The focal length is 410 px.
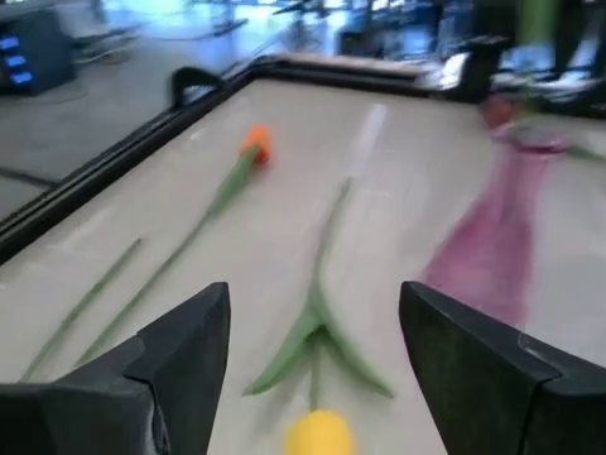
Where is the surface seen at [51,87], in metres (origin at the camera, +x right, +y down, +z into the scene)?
(-1.818, -1.007, 2.825)

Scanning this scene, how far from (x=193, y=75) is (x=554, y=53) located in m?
0.466

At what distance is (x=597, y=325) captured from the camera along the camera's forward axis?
12.18 inches

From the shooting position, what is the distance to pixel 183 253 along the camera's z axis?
36.1 centimetres

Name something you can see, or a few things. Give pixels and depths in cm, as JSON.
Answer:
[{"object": "yellow tulip", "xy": [320, 434], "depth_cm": 20.7}]

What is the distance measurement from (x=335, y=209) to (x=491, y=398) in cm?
35.3

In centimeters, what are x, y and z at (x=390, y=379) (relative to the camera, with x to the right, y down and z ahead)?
(5.6, 9.8, 26.6)

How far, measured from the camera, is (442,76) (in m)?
0.668

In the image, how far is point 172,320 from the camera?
0.080 meters

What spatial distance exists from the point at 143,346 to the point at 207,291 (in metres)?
0.032

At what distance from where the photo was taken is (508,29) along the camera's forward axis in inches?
22.09

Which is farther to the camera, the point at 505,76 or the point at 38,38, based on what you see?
the point at 38,38

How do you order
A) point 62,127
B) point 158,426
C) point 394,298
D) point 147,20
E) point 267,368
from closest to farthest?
point 158,426, point 267,368, point 394,298, point 62,127, point 147,20

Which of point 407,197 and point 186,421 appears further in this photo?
point 407,197

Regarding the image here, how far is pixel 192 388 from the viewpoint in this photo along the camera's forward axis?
0.244ft

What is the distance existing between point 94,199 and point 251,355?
0.869 ft

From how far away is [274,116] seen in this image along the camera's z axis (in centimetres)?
59.7

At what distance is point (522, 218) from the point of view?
1.364 feet
